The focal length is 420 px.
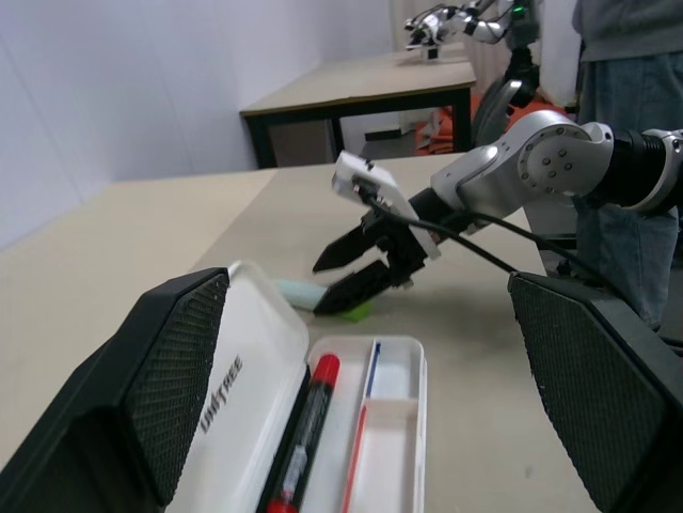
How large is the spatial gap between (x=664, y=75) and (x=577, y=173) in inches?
32.11

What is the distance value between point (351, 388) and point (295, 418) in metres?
0.049

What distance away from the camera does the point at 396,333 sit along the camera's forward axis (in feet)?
1.129

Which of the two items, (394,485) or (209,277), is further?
(394,485)

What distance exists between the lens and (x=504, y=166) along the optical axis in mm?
304

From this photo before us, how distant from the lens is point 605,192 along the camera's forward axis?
12.41 inches

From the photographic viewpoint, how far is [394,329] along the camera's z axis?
1.147ft

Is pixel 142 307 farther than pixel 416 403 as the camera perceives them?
No

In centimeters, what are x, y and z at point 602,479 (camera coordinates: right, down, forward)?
(4.4, 3.7, 6.9)

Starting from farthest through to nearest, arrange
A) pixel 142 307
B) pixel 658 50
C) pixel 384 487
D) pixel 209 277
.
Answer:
pixel 658 50, pixel 384 487, pixel 209 277, pixel 142 307

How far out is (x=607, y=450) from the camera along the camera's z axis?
6.7 centimetres

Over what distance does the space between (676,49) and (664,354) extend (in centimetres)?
109.8

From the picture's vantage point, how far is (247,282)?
0.293 meters

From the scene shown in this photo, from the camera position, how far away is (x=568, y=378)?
3.06 inches

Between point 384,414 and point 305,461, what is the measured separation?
63 mm

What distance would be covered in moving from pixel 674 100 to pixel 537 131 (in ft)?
2.756

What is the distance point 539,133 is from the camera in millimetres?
290

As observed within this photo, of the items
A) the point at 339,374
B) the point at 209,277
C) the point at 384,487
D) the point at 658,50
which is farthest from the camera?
the point at 658,50

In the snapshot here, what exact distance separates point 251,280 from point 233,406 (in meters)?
0.090

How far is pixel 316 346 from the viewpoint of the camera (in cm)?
32.5

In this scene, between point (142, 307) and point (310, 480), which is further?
point (310, 480)

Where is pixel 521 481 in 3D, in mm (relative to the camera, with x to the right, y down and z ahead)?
(98, 121, 224)

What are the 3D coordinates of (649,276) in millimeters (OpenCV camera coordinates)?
(825, 48, 1103)
